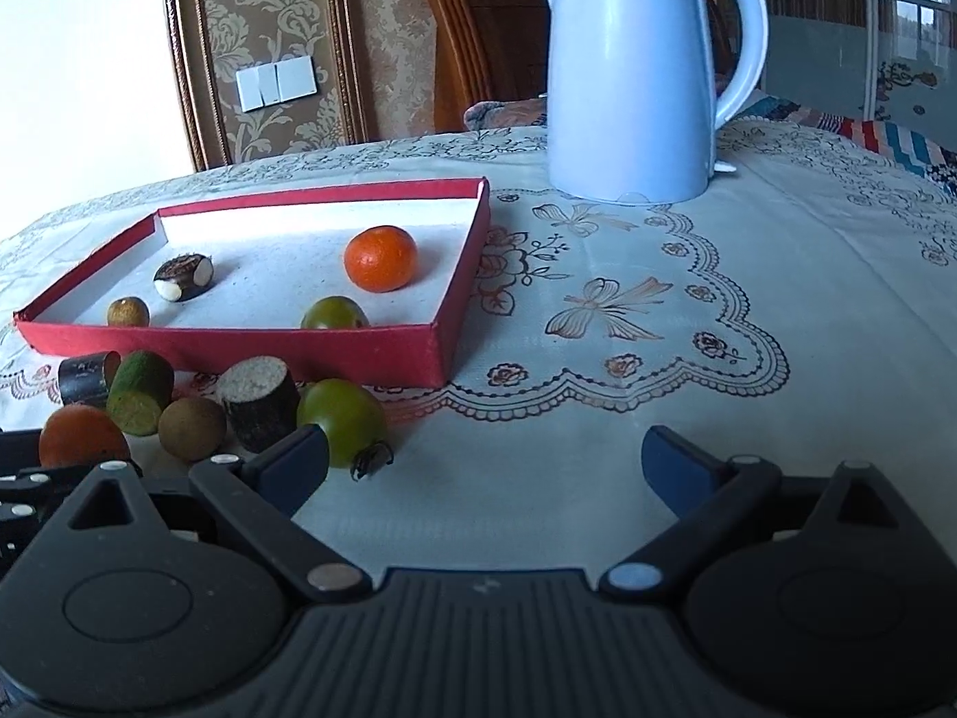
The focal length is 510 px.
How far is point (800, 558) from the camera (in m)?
0.052
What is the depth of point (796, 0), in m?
2.500
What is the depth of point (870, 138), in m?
1.475
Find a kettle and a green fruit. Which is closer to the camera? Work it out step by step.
Kettle: pixel (635, 108), depth: about 37.0 cm
Green fruit: pixel (349, 414), depth: about 17.5 cm
Depths: 17.5 < 37.0
Answer: green fruit
